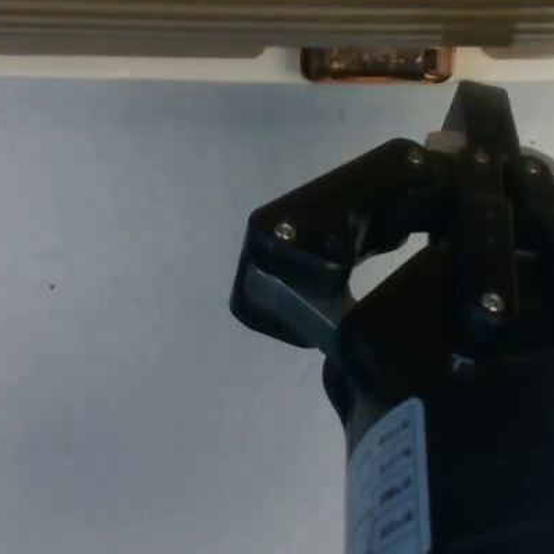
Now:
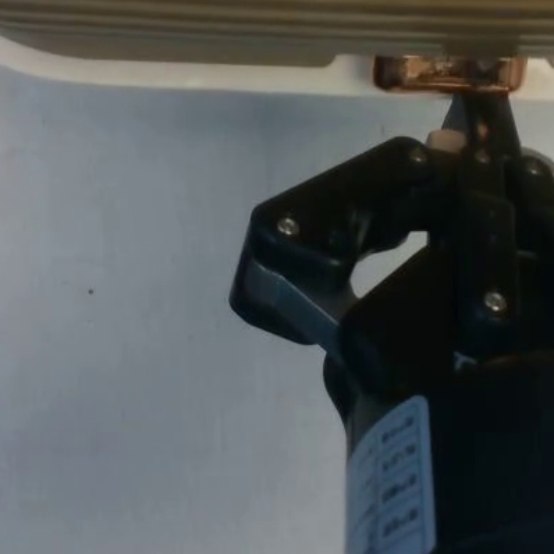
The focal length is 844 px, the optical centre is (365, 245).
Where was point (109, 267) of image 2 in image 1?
[63, 267]
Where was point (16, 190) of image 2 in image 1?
out of view
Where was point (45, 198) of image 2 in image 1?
out of view
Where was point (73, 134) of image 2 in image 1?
[18, 130]
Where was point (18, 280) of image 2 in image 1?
out of view
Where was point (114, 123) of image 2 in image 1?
[60, 117]
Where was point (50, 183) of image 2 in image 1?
out of view
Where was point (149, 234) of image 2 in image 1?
[103, 232]
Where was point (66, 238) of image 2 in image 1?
[17, 239]
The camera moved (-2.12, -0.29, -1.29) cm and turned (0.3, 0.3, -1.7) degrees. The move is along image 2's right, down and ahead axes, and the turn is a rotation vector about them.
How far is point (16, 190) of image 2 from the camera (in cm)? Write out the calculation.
Match in image 1: out of view, so can't triangulate
Depth by eye ~ 42.2 cm
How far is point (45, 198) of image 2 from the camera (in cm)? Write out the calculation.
Match in image 1: out of view, so can't triangulate
Depth by eye ~ 42.5 cm
